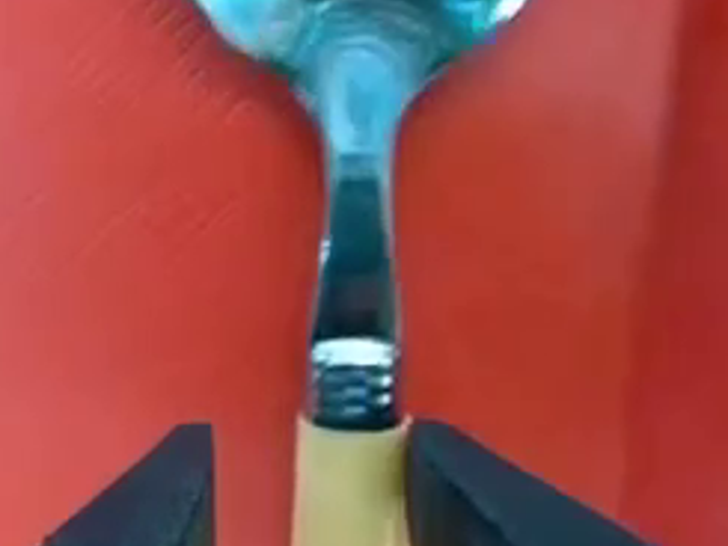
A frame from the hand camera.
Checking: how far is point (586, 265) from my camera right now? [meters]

0.123 m

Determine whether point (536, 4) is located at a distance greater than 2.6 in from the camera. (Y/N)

Y

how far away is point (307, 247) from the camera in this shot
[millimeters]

121 mm

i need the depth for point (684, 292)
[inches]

4.8 in

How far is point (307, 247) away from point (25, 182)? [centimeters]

3.7 cm

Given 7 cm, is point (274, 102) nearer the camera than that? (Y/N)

N

